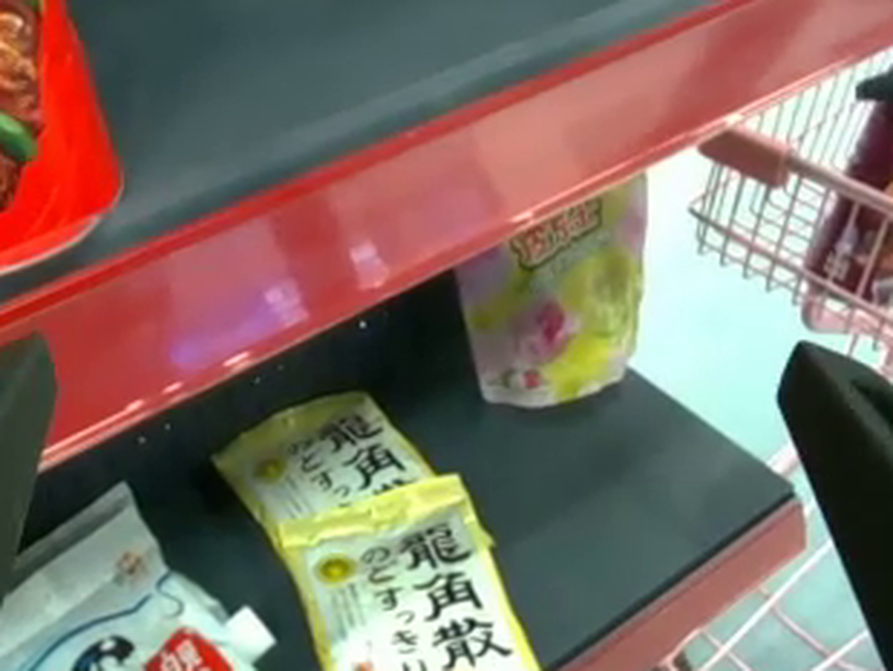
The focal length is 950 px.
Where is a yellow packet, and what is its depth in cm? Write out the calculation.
Position in the image: (427, 660)
Opposite edges: (318, 654), (504, 592)
Span in pixels = √((504 - 318)² + (654 - 592)²) = 196 px
True span ≈ 12.5 cm
Distance = focal length · true span / span in pixels = 950 · 12.5 / 196 = 60.6 cm
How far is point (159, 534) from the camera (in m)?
0.697
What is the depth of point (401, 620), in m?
0.605
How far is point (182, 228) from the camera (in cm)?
24.3
